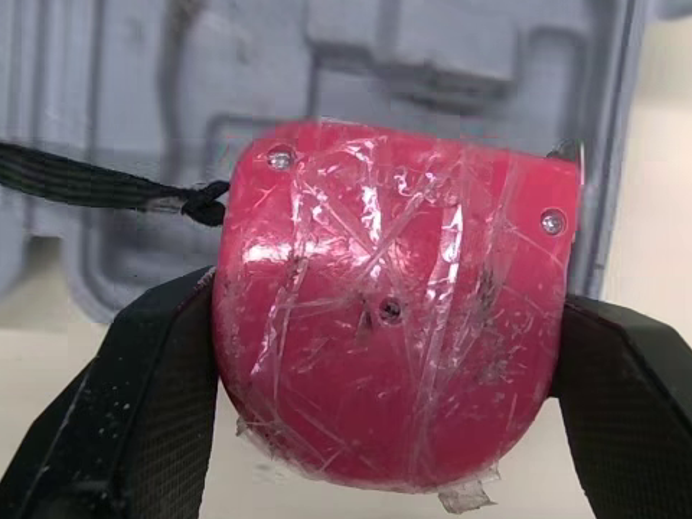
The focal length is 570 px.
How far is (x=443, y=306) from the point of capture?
87mm

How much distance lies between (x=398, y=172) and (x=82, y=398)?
55mm

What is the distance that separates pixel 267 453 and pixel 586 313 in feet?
0.177

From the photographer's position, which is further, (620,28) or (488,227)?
(620,28)

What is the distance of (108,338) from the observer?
7.4 centimetres

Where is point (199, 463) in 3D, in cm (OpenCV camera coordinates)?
(-2.2, 3.1, 8.4)

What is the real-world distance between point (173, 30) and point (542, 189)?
8.7 centimetres

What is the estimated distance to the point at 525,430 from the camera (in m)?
0.091

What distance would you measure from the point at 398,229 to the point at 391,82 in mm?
54

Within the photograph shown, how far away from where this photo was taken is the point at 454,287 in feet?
0.285

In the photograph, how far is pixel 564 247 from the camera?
0.092 metres

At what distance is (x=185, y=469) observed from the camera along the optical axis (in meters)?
0.077

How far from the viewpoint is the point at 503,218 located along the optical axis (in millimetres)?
90

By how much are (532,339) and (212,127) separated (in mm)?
86

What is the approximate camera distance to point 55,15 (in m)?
0.116

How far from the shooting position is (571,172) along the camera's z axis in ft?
0.307

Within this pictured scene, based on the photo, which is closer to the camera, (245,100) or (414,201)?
(414,201)

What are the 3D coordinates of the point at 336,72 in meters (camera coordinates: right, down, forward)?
(-0.002, -0.043, 0.131)

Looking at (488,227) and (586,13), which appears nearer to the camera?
(488,227)

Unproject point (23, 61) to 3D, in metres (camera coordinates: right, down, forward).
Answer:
(-0.067, -0.041, 0.117)
